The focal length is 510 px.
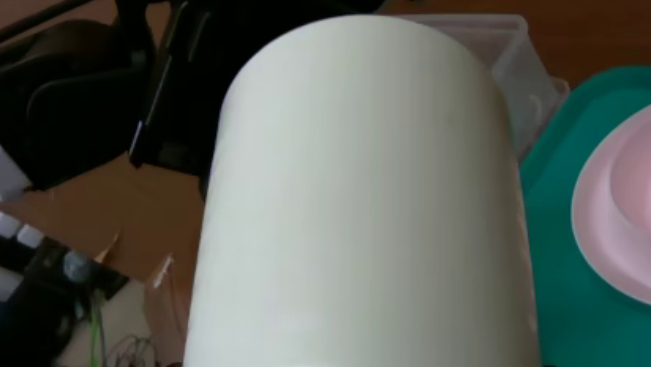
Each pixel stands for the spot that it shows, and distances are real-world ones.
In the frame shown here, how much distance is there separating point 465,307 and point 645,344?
0.341 meters

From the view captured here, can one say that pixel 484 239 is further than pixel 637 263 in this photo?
No

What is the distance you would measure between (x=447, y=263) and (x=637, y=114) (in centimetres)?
42.5

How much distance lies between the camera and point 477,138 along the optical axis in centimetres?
9.0

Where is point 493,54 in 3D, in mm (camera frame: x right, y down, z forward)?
(177, -135, 531)

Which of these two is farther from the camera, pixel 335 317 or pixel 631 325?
pixel 631 325

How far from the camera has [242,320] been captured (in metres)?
0.078

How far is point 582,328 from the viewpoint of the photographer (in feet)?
1.219

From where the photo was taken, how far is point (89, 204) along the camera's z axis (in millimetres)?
941

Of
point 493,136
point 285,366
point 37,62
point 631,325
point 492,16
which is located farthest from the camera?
point 492,16

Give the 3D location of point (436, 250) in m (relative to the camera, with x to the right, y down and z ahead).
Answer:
(0.017, 0.010, 0.077)

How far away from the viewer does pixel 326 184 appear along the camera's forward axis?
0.082 metres

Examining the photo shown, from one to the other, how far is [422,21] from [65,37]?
0.440 m

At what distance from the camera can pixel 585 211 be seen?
400 millimetres

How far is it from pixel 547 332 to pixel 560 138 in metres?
0.195

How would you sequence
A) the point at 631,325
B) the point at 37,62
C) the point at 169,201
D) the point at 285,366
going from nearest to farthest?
the point at 285,366 → the point at 37,62 → the point at 631,325 → the point at 169,201

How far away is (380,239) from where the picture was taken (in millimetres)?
77

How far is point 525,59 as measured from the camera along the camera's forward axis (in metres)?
0.463

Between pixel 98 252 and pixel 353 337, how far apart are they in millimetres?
1004

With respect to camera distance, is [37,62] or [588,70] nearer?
[37,62]

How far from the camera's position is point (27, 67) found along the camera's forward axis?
9.25 inches

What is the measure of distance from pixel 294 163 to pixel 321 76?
18 mm

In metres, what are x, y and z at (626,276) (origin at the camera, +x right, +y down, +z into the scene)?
(0.220, 0.067, 0.355)
